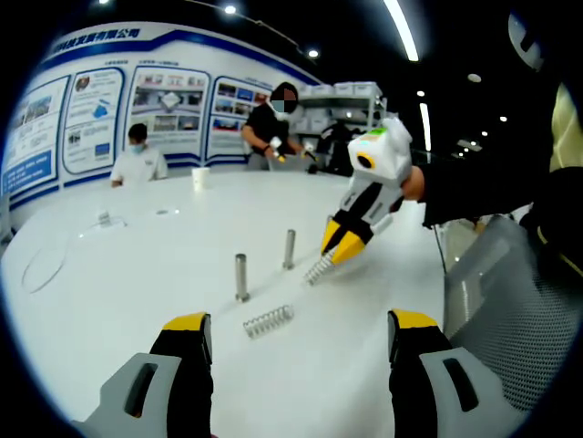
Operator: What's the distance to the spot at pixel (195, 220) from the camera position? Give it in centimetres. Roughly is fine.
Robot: 40 centimetres or so.
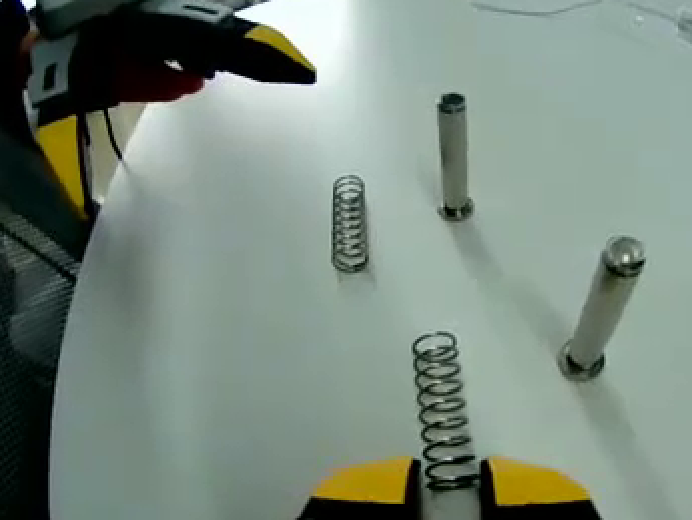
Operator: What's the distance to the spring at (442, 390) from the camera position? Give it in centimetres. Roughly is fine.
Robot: 14 centimetres or so.
